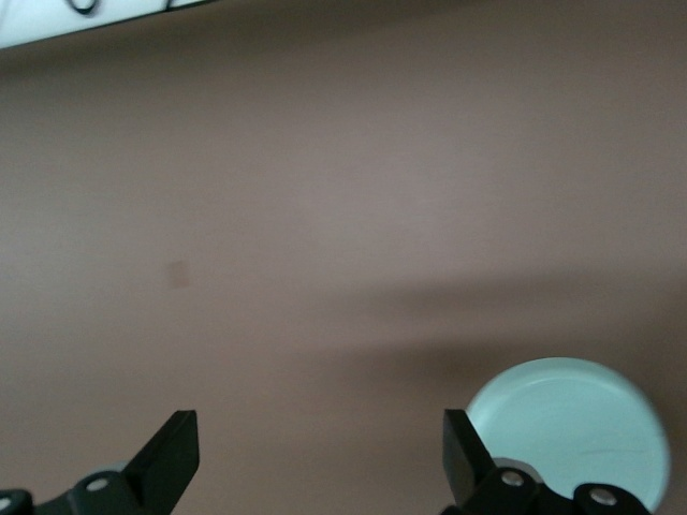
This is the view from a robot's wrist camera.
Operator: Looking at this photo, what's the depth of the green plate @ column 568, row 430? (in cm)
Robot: 37.2
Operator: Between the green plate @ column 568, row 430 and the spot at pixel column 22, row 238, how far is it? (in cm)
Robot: 62.8
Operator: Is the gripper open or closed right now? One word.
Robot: Open
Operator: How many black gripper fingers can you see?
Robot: There are two black gripper fingers in view.
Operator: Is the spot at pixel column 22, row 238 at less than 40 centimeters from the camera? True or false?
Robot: False
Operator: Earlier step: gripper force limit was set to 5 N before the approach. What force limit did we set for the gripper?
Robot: 5 N
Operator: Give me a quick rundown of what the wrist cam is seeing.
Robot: The view is mostly a plain brownish surface with soft shadows across it. A pale mint-green round item, like a plate, sits at the lower right, partly behind a black gripper finger. Part of a white area with dark, cable-like shapes shows in the top-left corner.
